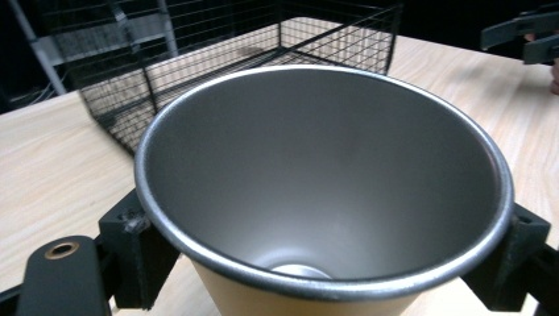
Q: At which pixel can you see the cup, and how far away, in millimeters? Format: JSON
A: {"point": [315, 163], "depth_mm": 110}
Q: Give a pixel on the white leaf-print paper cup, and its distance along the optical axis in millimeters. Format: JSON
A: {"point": null, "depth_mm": null}
Q: distance from camera to the point at <533, 282> (millimeters)? No need to be exact. Format: JSON
A: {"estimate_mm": 66}
Q: Camera-to-point at <149, 158> range (millimeters)? No need to be exact. Format: JSON
A: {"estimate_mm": 63}
